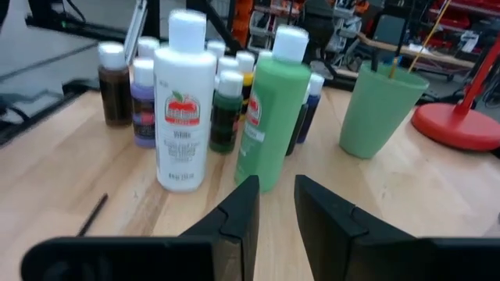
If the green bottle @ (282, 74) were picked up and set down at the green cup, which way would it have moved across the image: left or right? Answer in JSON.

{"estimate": "right"}

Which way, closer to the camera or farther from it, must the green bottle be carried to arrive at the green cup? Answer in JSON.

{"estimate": "farther"}

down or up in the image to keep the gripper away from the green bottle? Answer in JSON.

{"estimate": "down"}

